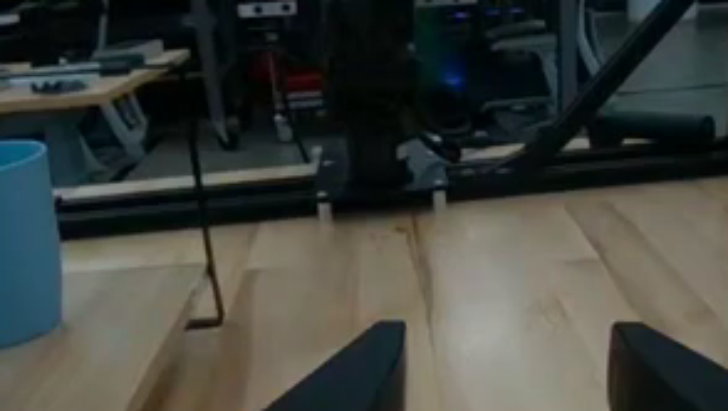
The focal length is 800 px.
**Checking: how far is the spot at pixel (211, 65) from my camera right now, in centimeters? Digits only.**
448.3

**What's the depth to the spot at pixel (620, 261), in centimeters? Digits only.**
56.6

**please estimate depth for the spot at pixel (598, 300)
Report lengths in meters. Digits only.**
0.510

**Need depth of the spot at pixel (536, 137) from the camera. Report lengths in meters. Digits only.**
0.794

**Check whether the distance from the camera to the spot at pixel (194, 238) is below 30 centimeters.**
no

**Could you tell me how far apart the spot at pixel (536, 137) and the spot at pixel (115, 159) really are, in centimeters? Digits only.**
319.0

